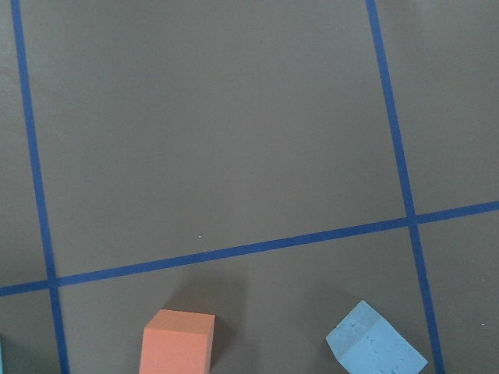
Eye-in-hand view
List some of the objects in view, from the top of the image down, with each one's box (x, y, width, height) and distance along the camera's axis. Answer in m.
light blue block: [326, 301, 101, 73]; 0.335 m
orange block: [140, 309, 75, 65]; 0.335 m

